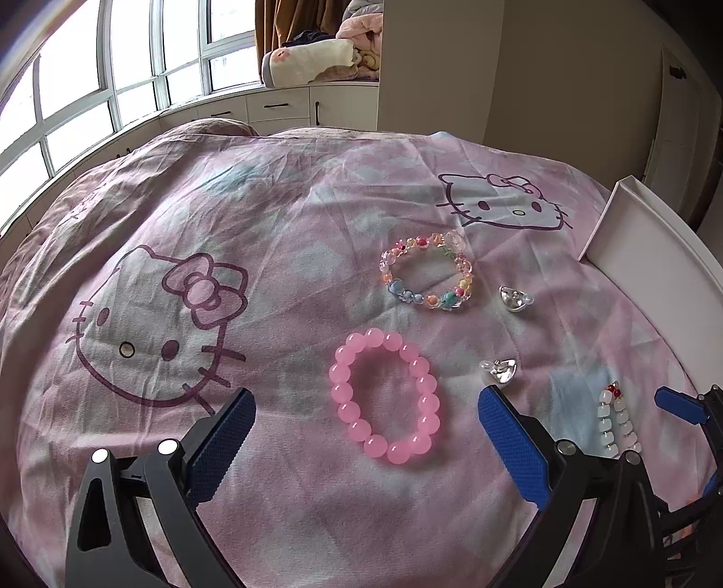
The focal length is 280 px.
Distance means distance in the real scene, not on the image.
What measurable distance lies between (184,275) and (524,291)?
0.894 ft

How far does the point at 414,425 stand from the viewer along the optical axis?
0.138 meters

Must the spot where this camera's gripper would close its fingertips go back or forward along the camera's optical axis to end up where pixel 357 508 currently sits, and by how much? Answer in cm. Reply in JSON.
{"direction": "back", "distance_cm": 2.4}

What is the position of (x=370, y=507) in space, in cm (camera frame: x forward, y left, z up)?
(10.7, -0.3, -9.2)

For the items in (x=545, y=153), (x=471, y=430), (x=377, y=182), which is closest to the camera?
(x=471, y=430)

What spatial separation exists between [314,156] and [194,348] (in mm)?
302

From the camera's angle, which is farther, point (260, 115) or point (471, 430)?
point (260, 115)

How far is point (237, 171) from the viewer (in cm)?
28.4

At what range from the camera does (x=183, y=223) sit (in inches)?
8.37

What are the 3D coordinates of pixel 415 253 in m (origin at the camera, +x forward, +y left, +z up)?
(0.220, -0.042, 0.047)

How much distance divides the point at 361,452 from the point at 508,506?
87mm

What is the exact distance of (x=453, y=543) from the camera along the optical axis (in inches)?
3.70

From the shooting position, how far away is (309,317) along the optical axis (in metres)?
0.178

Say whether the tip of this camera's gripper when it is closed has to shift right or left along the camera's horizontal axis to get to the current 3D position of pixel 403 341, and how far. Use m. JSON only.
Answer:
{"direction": "right", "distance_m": 0.025}

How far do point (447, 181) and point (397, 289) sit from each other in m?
0.185

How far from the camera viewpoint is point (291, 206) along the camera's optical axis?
0.254 meters

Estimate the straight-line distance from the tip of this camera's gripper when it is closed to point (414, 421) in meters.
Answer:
0.037

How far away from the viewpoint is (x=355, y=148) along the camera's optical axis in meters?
0.361

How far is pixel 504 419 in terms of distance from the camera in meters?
0.085

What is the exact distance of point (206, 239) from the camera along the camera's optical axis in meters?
0.206

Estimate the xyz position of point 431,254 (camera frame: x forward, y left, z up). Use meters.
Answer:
(0.219, -0.055, 0.047)

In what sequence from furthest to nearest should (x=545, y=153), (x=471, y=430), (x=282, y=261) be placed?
(x=545, y=153) > (x=282, y=261) > (x=471, y=430)

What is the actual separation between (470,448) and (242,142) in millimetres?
483

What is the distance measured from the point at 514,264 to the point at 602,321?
3.93 inches

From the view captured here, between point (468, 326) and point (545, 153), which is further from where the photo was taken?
point (545, 153)

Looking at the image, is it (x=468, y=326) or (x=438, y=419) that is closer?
(x=438, y=419)

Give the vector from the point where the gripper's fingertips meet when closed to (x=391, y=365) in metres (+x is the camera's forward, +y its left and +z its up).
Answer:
(0.030, -0.016, 0.004)
